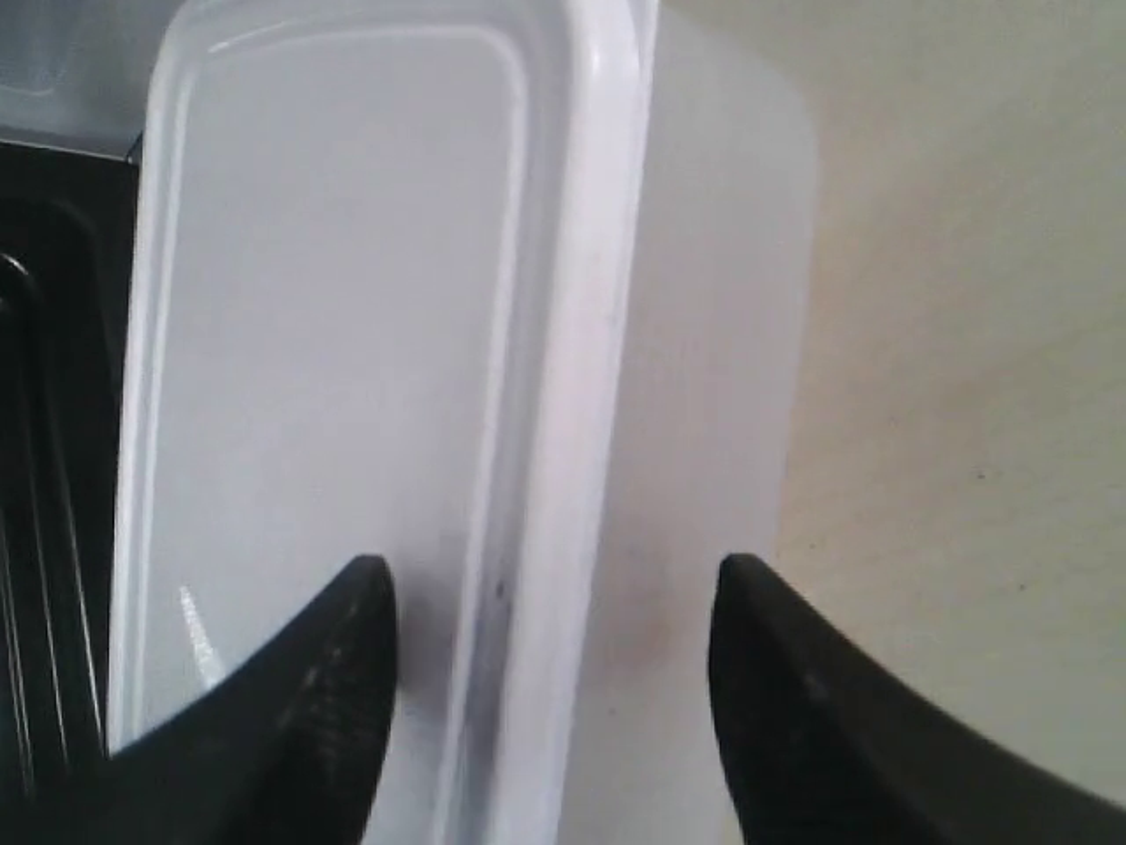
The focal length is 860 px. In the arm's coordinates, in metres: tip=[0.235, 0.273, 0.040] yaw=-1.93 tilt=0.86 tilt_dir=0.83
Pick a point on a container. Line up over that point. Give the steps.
Container: pixel (350, 315)
Where the gripper would land: (556, 617)
Offset right in the picture ≈ -0.037 m
Offset up in the picture ≈ 0.041 m
Picture right, in the arm's axes = (cos(yaw), sin(yaw)) = (cos(-1.93), sin(-1.93)) = (-0.352, -0.936)
Picture up, in the arm's axes = (-sin(yaw), cos(yaw)) = (0.936, -0.352)
Move = offset right × picture right + offset up × picture up = -0.037 × (-0.352, -0.936) + 0.041 × (0.936, -0.352) = (0.051, 0.020) m
Target = tip + move = (0.235, 0.273) + (0.051, 0.020) = (0.286, 0.293) m
Distance to move = √(0.051² + 0.020²) = 0.055 m
Lined up to begin with (within 0.02 m)? 0.055 ≥ 0.02, so no
